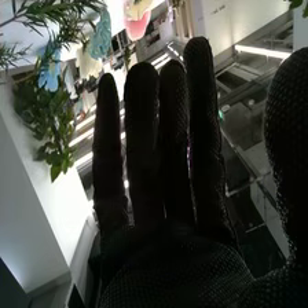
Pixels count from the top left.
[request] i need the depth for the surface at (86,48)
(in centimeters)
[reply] 29.5cm
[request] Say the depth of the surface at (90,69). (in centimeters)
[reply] 29.7cm
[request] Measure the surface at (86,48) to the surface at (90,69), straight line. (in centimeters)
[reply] 2.3cm
